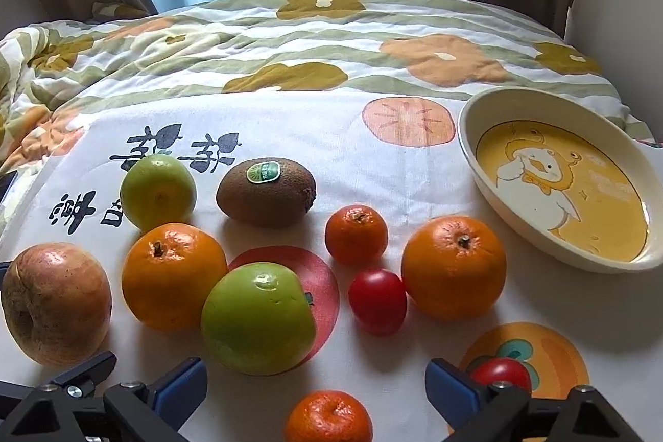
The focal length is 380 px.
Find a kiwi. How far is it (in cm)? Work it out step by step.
Location: (266, 192)
Edge pixels: (217, 189), (316, 195)
Span in the image = √((316 − 217)² + (195 − 189)²) = 99 px
Physical span ≈ 6.3 cm
Distance from the camera = focal length × physical span / span in the image = 380 × 6.3 / 99 = 24.2 cm
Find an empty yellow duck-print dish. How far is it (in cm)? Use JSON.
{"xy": [569, 245], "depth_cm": 18.1}
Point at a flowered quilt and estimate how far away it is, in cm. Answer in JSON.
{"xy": [257, 41], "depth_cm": 83.8}
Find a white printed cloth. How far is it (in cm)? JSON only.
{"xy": [359, 153], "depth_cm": 28.3}
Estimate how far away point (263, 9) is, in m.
0.951
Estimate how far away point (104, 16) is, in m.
1.162
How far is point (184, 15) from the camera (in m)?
0.946
